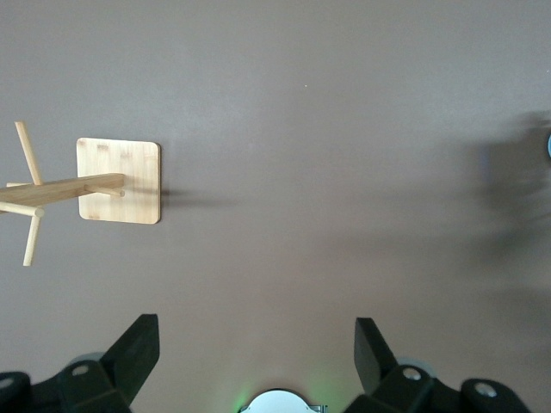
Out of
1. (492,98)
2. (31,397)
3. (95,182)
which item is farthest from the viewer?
(492,98)

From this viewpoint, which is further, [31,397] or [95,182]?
[95,182]

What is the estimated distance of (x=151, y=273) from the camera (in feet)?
2.264

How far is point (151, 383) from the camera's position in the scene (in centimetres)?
73.6

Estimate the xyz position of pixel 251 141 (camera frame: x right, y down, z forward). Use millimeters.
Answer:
(-50, -131, 636)

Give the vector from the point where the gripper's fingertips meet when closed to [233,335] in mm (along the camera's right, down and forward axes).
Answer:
(-84, 203, 543)

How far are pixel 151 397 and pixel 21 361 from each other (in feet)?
0.980

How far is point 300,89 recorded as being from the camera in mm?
616

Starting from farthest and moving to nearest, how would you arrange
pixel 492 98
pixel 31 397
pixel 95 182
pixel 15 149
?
pixel 15 149 → pixel 492 98 → pixel 95 182 → pixel 31 397

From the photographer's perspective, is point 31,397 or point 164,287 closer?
point 31,397

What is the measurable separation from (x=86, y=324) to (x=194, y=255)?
0.292 meters

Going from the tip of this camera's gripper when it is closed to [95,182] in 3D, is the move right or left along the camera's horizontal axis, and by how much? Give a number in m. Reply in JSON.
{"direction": "left", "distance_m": 0.289}

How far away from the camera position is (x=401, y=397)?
9.7 centimetres

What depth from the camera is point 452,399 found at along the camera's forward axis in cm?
10.1

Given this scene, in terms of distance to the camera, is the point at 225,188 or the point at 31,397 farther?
the point at 225,188

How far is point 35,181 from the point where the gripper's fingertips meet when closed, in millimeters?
432

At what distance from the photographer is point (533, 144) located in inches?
24.33

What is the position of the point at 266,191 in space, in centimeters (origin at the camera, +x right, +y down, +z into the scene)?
(-2.3, -3.7, 65.2)

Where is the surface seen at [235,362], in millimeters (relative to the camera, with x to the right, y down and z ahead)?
(-92, 330, 719)

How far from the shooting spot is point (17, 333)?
72.6cm

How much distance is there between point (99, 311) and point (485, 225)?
2.662 ft

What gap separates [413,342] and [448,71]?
1.762 ft

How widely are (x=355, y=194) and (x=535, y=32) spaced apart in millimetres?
419

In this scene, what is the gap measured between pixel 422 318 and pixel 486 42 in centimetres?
53.8

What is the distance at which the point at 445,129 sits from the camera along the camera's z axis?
61.9 centimetres

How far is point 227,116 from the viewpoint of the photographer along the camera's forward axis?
0.630 m

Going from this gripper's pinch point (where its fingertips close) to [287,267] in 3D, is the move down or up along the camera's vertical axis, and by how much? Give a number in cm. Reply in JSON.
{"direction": "down", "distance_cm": 5.3}
